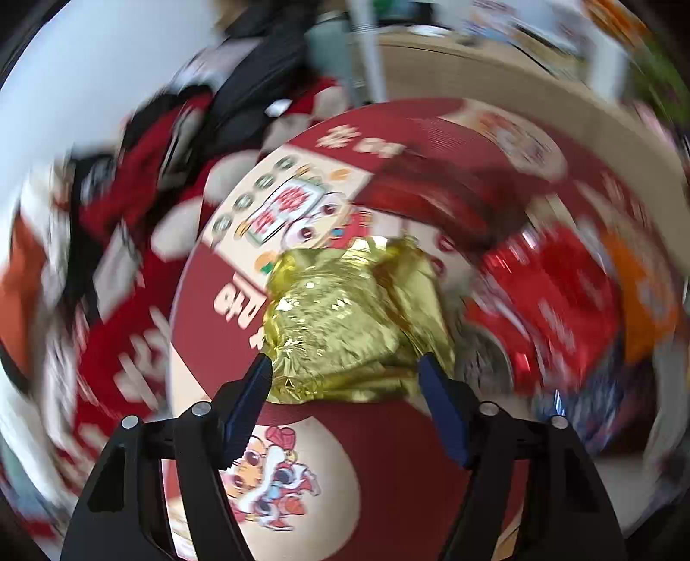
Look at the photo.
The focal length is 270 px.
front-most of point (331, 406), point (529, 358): point (529, 358)
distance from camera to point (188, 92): 430 mm
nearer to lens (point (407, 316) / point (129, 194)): point (407, 316)
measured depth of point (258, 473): 144 mm
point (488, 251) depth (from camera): 166 mm
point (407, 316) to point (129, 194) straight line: 600 mm
